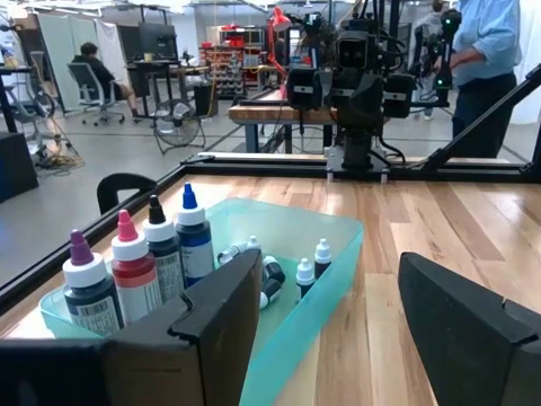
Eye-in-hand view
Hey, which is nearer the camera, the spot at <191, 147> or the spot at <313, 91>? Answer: spot at <313, 91>
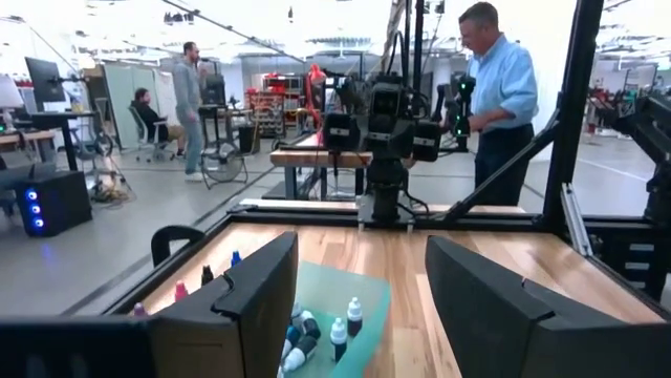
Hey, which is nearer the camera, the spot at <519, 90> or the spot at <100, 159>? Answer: spot at <519, 90>
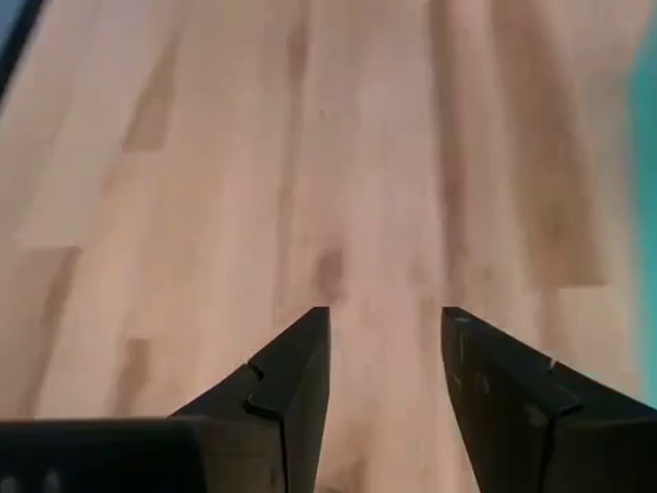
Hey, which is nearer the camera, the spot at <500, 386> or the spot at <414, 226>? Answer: spot at <500, 386>
